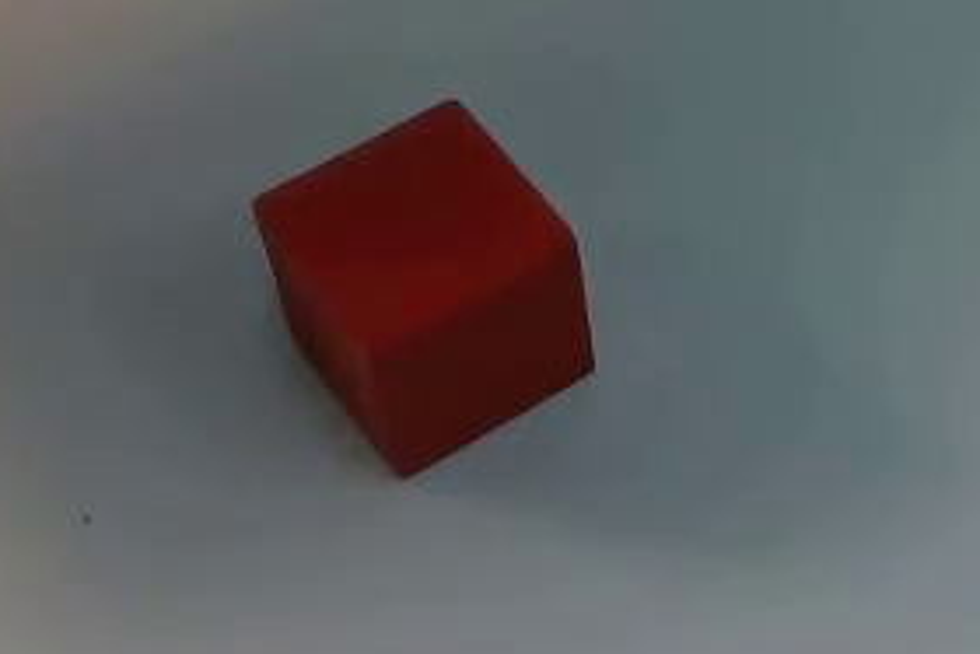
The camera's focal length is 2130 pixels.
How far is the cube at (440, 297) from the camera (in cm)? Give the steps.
Physical size ~ 6.7 cm
Edge pixels: (362, 145), (506, 426)
Apparent size = sqrt((506 - 362)**2 + (426 - 145)**2) = 316 px
Depth = focal length * physical size / apparent size = 2130 * 6.7 / 316 = 45.2 cm
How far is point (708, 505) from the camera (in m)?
0.445
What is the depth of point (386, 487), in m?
0.448
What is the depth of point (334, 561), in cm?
43.8
